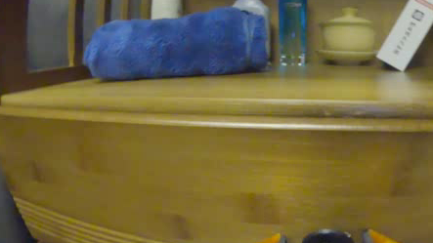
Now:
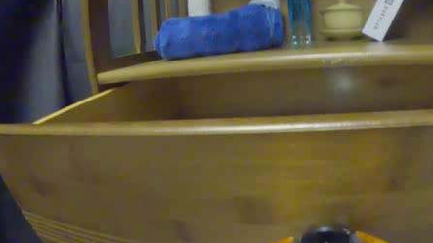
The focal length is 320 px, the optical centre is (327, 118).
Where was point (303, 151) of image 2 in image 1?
moved
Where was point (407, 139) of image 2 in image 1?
moved
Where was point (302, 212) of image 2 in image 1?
moved
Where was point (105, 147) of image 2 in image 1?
moved
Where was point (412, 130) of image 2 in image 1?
moved
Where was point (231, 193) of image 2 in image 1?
moved
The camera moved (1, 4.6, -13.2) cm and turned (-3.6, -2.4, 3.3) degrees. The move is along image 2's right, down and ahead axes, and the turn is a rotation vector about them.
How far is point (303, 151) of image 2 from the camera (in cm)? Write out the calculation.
Same point in image 1: it moved, so can't triangulate
Depth ≈ 13.0 cm
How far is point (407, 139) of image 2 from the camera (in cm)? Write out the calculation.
Same point in image 1: it moved, so can't triangulate
Depth ≈ 12.7 cm
